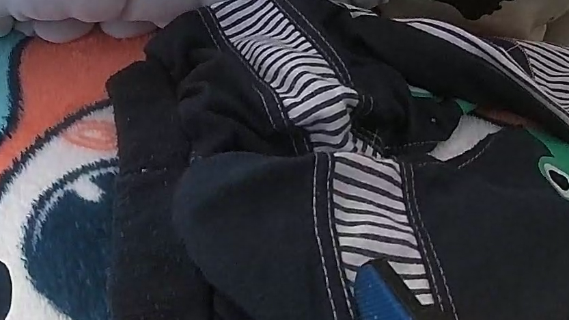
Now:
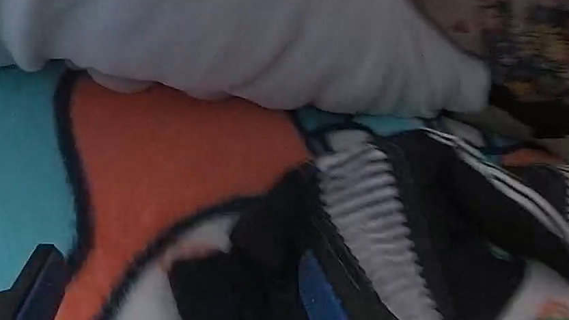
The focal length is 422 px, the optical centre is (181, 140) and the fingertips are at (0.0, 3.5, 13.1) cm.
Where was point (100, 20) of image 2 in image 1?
out of view
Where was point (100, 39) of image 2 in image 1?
out of view
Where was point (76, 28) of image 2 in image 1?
out of view
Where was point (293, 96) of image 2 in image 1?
[177, 3]
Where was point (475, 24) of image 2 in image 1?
out of view
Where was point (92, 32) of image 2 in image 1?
out of view
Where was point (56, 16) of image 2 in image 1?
out of view
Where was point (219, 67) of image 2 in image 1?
out of view
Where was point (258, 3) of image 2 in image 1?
out of view
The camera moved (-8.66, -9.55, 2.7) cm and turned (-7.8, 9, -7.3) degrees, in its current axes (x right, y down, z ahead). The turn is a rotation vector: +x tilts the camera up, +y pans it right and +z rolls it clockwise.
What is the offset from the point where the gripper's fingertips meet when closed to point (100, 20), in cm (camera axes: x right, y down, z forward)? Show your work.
In image 1: out of view, so can't triangulate
Depth ≈ 15.6 cm
Right of the camera ≈ -3.1 cm
Down from the camera ≈ -4.6 cm
Offset = (right, down, depth) - fingertips = (-3.1, -4.6, 15.6) - (0.0, 3.5, 13.1) = (-3.1, -8.1, 2.5) cm
Would the fingertips close on that exact spot? no
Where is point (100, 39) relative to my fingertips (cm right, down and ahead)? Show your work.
In image 1: out of view, so can't triangulate
Depth ≈ 16.6 cm
Right of the camera ≈ -3.3 cm
Down from the camera ≈ -4.1 cm
Offset = (right, down, depth) - fingertips = (-3.3, -4.1, 16.6) - (0.0, 3.5, 13.1) = (-3.3, -7.6, 3.5) cm
Would the fingertips close on that exact spot? no
